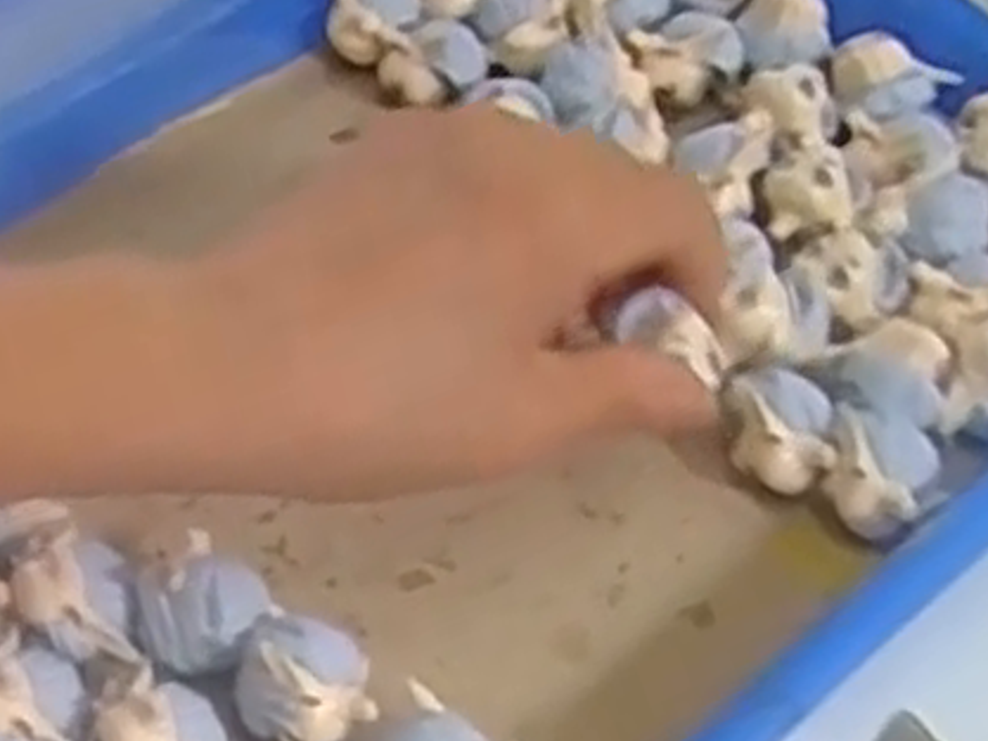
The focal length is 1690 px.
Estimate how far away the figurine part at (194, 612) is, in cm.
35.6
